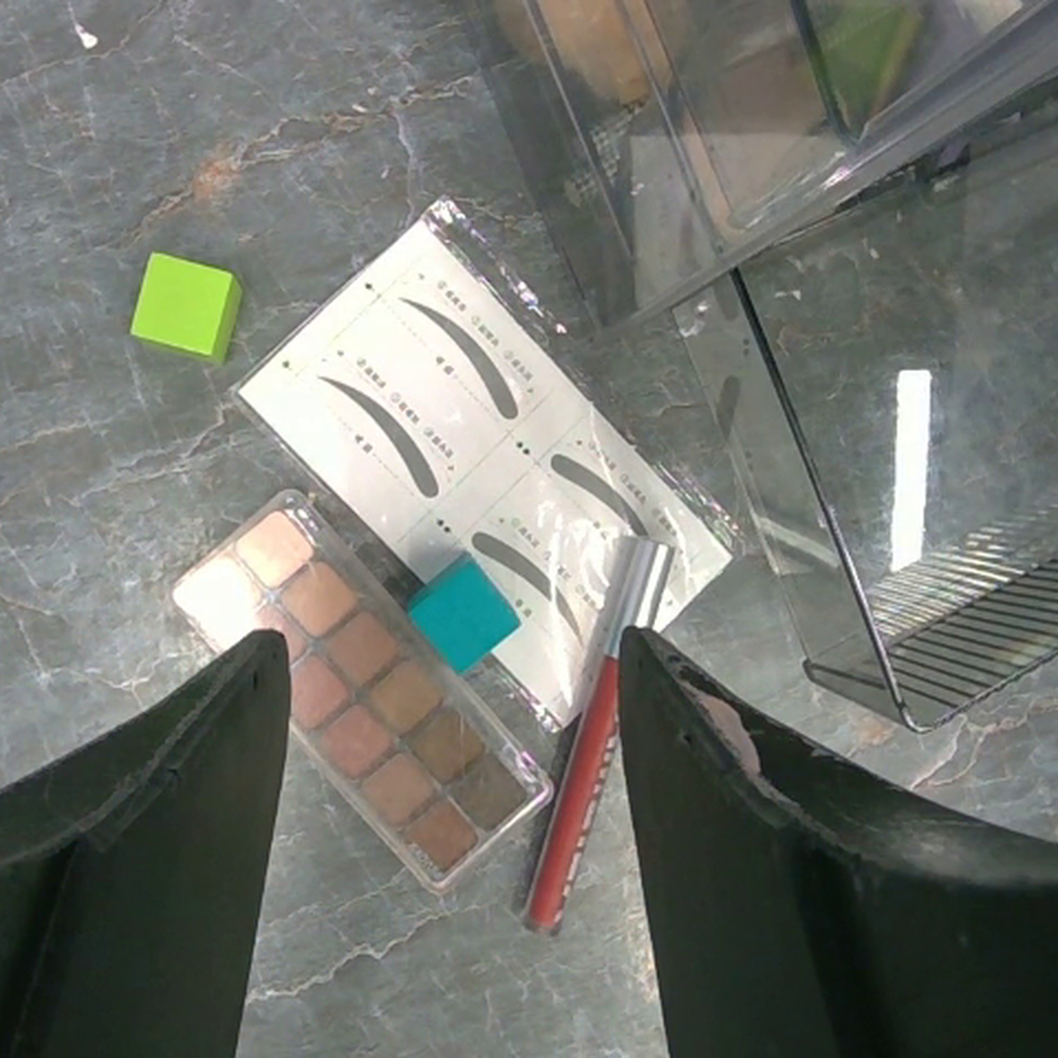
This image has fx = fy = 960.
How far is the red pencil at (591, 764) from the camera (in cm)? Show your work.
Actual size ≈ 13.1 cm
Opposite edges: (549, 932), (648, 541)
Size in the image = √((648 - 549)² + (932 - 541)²) = 403 px
Depth = focal length × actual size / size in the image = 960 × 13.1 / 403 = 31.2 cm
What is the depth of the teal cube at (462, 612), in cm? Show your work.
Actual size ≈ 2.7 cm
Opposite edges: (435, 580), (493, 649)
Size in the image = √((493 - 435)² + (649 - 580)²) = 90 px
Depth = focal length × actual size / size in the image = 960 × 2.7 / 90 = 28.8 cm
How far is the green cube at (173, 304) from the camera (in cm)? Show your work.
Actual size ≈ 2.7 cm
Opposite edges: (140, 295), (233, 320)
Size in the image = √((233 - 140)² + (320 - 295)²) = 96 px
Depth = focal length × actual size / size in the image = 960 × 2.7 / 96 = 27.0 cm
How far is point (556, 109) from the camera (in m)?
0.309
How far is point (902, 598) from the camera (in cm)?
32.9
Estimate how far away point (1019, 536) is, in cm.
33.3
